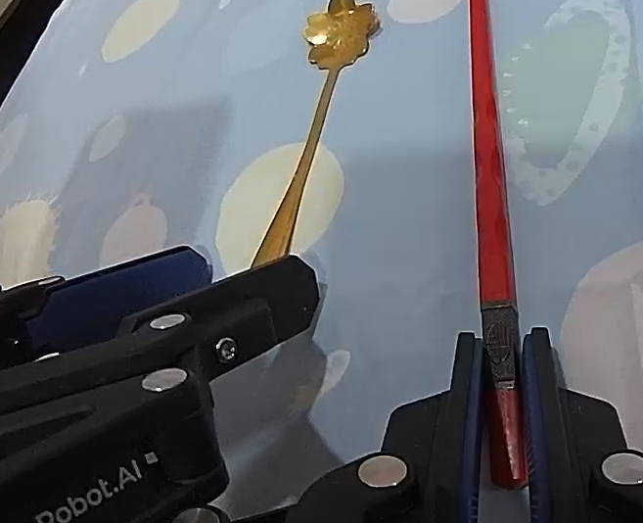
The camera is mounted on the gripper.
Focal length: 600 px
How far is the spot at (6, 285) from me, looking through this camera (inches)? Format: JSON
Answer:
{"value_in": 9.9}
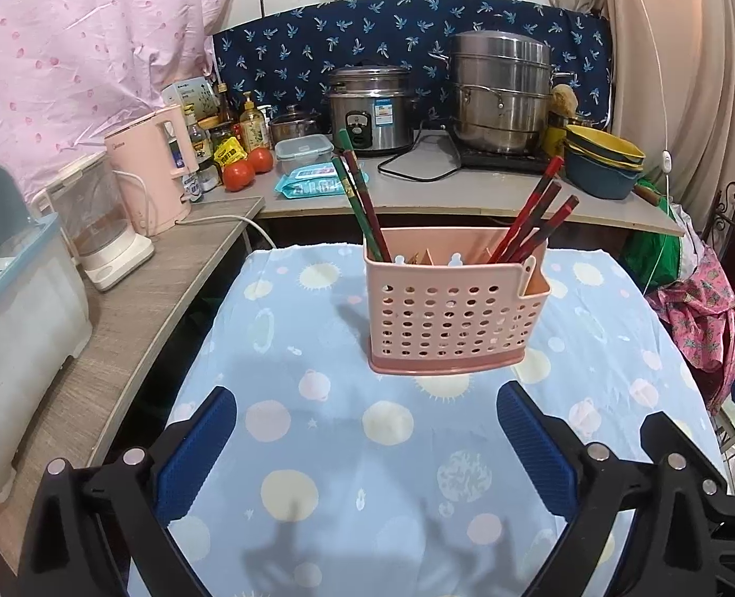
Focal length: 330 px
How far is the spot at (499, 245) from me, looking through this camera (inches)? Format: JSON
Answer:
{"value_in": 11.6}
